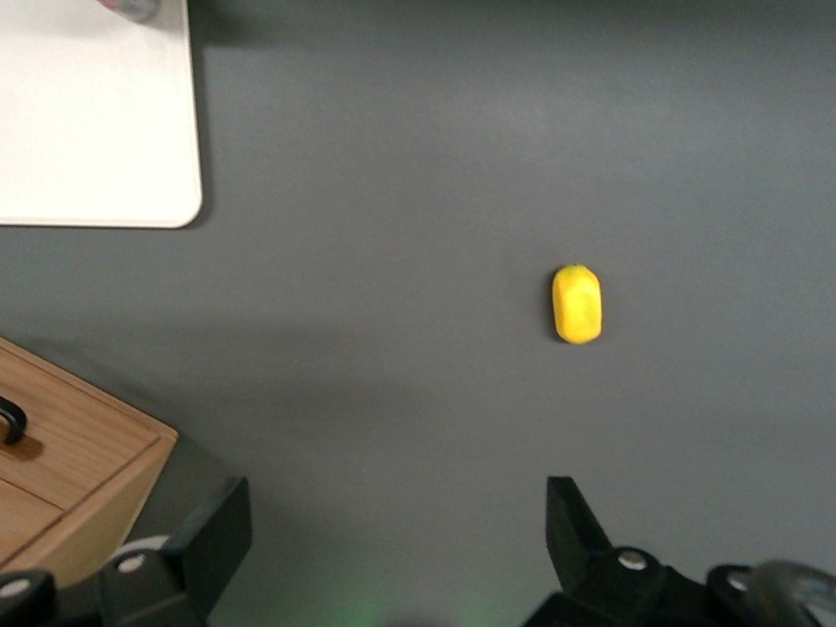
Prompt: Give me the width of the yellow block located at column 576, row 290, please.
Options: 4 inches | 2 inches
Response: 2 inches

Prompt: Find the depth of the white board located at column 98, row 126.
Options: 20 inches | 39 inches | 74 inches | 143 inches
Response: 20 inches

